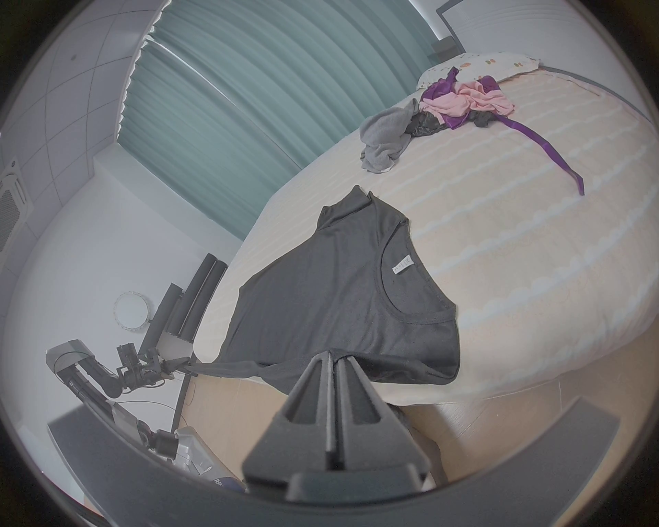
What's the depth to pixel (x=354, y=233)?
365 millimeters
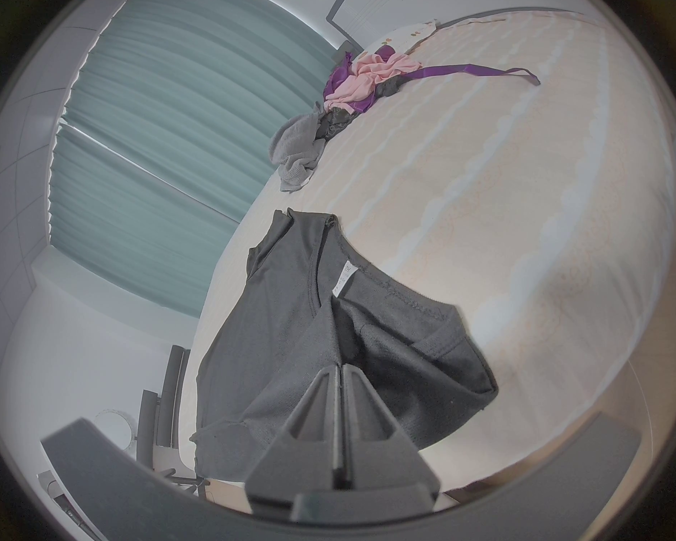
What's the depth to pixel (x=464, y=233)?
104 millimeters
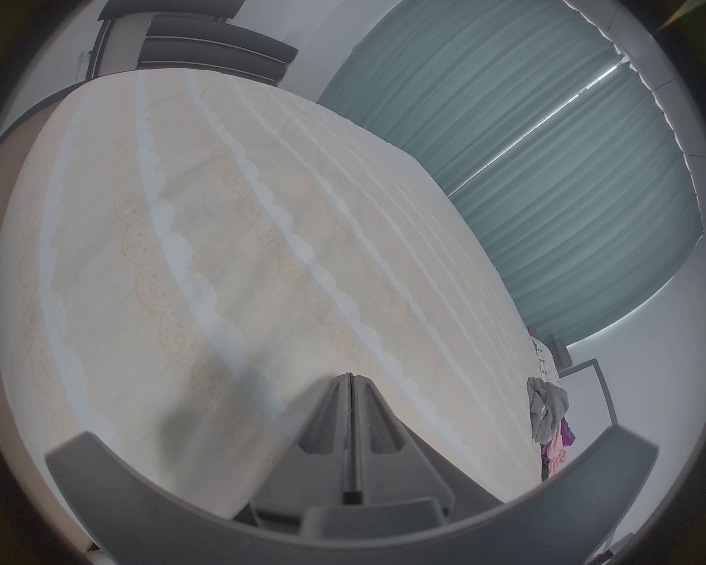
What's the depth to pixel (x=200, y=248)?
90 millimeters
